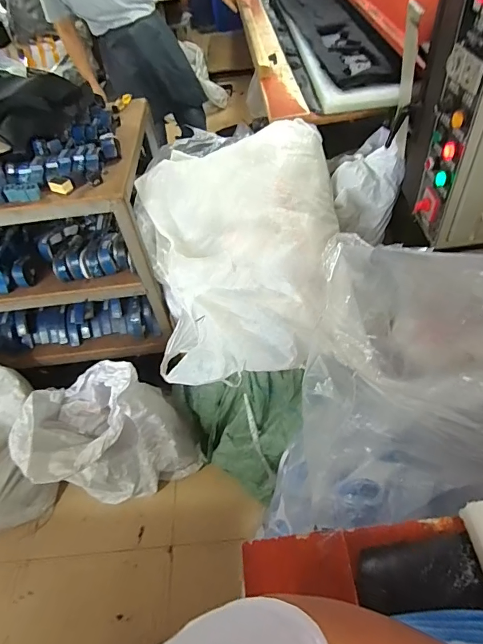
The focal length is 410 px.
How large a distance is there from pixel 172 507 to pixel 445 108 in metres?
1.431

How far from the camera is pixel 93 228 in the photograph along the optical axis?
135.0 centimetres

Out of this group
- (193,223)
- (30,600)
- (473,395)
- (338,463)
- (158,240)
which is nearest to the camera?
(473,395)

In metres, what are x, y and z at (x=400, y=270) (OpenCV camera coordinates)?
(0.292, -0.094, 0.736)

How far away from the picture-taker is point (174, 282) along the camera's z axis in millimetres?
1007

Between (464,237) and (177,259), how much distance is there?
2.151 ft

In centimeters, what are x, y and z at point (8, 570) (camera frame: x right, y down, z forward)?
(-77.0, 82.2, 137.8)

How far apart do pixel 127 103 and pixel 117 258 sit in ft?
1.728

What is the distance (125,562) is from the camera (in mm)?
1388

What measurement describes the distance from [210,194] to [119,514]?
1.148 m

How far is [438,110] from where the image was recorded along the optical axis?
0.773 metres

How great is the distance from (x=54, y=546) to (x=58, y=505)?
0.137 m

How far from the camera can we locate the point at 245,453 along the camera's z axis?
1239 mm

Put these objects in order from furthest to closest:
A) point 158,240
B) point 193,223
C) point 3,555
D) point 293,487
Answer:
point 3,555 → point 158,240 → point 193,223 → point 293,487

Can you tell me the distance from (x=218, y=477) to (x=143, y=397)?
55.3 cm

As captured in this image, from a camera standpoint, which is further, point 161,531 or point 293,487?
point 161,531

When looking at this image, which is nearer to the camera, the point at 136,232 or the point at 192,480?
the point at 136,232

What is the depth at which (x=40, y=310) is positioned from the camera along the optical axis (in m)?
1.460

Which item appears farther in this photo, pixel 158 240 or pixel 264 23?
pixel 264 23

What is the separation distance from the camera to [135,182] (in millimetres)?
1095

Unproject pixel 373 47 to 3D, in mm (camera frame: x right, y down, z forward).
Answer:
(400, -832, 1211)

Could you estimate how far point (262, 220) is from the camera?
38.40 inches

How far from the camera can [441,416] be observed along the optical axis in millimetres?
585
